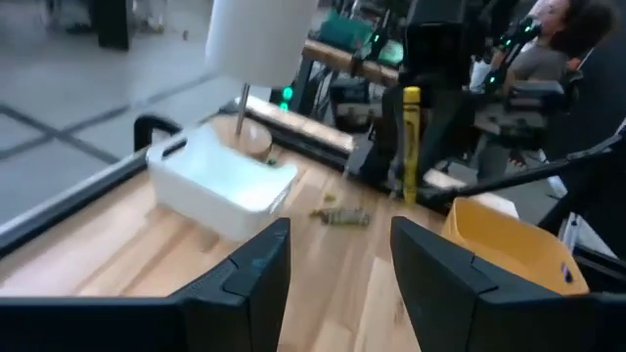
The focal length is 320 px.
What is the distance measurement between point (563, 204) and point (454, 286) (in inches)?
26.98

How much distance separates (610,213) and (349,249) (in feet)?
8.875

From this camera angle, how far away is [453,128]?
24.6 centimetres

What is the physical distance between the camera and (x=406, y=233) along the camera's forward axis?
3.55 inches

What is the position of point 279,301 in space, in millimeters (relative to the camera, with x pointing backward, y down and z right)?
(-84, 33, -10)

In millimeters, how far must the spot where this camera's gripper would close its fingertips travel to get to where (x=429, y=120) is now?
170

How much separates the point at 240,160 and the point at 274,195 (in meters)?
0.125

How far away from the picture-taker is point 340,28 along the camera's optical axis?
5.939 feet

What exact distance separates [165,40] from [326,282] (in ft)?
13.121

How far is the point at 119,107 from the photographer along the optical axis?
7.466ft

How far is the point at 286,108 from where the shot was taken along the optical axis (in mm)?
2103

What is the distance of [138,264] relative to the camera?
394 mm

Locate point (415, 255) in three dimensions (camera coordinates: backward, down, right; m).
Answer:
(-0.085, 0.021, 0.027)

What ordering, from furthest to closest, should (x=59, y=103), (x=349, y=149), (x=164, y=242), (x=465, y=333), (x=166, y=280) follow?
(x=59, y=103) → (x=349, y=149) → (x=164, y=242) → (x=166, y=280) → (x=465, y=333)

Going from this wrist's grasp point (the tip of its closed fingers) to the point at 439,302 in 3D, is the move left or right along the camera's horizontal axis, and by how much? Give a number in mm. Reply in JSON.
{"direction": "right", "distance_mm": 19}

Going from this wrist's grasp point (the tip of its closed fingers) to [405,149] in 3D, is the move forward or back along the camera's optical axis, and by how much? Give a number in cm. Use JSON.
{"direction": "forward", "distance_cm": 11.7}

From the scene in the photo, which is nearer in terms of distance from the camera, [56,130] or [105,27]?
[56,130]

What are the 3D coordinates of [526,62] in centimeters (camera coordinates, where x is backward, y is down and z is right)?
(-149.5, -55.6, 100.9)

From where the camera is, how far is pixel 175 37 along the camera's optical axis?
3.792 meters

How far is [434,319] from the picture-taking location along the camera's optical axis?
76 mm

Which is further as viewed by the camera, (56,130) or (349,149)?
(56,130)

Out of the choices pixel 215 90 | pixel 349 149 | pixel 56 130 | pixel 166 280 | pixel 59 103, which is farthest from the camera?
pixel 215 90

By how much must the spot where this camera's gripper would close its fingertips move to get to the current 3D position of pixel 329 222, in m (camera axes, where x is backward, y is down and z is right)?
(-0.447, 0.058, 0.015)

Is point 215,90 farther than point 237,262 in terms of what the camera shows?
Yes

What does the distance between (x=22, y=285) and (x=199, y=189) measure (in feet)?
0.680

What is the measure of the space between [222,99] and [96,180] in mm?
2526

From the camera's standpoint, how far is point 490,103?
25.3 centimetres
